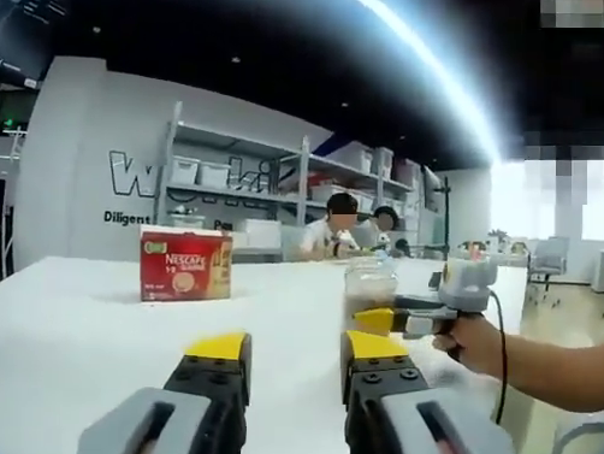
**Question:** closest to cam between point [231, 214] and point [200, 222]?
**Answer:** Point [200, 222]

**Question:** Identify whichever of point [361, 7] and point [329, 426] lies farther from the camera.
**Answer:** Point [361, 7]

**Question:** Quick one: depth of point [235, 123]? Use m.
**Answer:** 2.90 m

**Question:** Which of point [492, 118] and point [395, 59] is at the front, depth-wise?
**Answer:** Point [395, 59]

